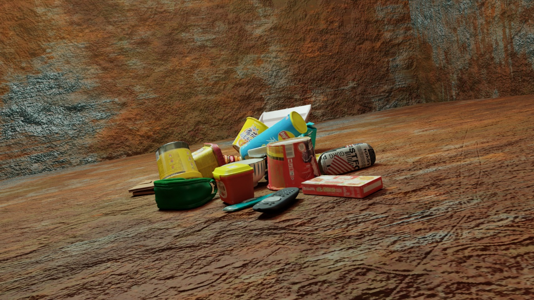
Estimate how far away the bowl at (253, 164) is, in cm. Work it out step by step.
Endpoints: (229, 163), (265, 163)
Actual size: about 9.3 cm
Apparent size = 265 - 229 = 36 px
Focal length: about 380 px
Depth = focal length * actual size / apparent size = 380 * 9.3 / 36 = 98.2 cm
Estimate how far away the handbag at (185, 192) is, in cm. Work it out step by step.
Endpoints: (154, 192), (217, 192)
Actual size: about 15.0 cm
Apparent size = 217 - 154 = 63 px
Depth = focal length * actual size / apparent size = 380 * 15.0 / 63 = 90.5 cm
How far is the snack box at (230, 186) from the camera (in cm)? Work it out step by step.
Endpoints: (232, 162), (232, 204)
Actual size: about 9.3 cm
Apparent size = 204 - 162 = 42 px
Depth = focal length * actual size / apparent size = 380 * 9.3 / 42 = 84.1 cm
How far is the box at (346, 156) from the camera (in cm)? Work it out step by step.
Endpoints: (318, 166), (374, 151)
Actual size: about 15.2 cm
Apparent size = sqrt((374 - 318)^2 + (166 - 151)^2) = 58 px
Depth = focal length * actual size / apparent size = 380 * 15.2 / 58 = 99.6 cm
